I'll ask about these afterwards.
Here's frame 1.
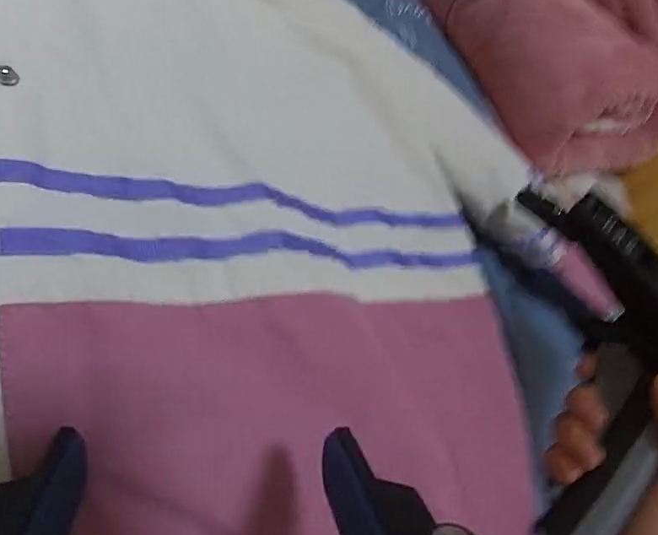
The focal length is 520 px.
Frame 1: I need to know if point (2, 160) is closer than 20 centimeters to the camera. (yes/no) yes
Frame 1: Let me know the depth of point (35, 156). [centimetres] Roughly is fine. 13
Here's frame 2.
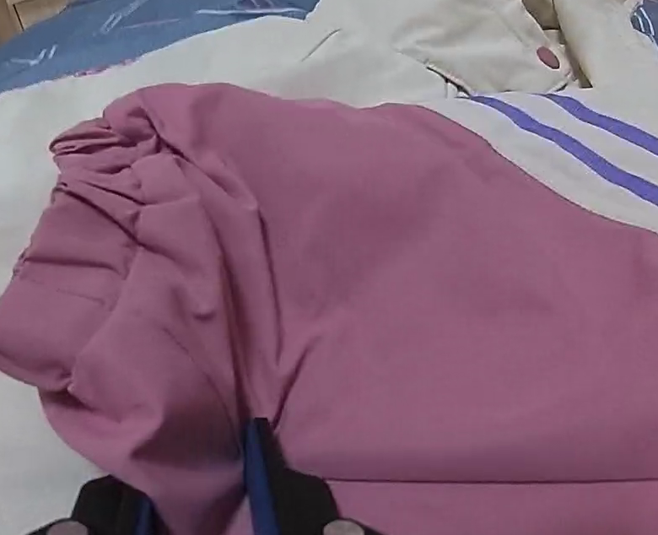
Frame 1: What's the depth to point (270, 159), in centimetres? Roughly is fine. 20
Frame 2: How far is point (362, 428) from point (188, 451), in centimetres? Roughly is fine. 4
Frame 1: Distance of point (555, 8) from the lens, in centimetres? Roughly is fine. 71
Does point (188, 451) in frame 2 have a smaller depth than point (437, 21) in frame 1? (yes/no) yes
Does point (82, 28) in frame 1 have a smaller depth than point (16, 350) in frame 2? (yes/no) no
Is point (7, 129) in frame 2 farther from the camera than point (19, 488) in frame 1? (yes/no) yes
